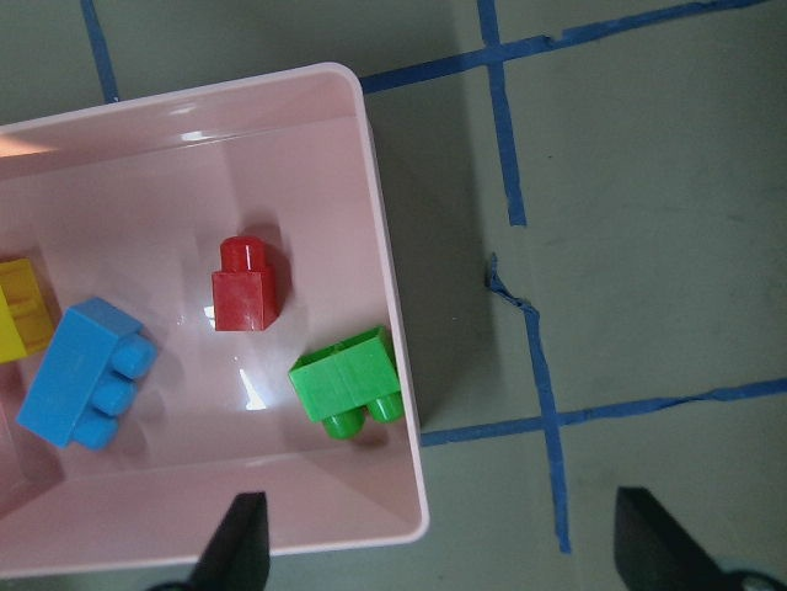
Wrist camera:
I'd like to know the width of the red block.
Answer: 3.9 cm
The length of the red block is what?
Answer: 5.9 cm
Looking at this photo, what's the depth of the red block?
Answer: 35.3 cm
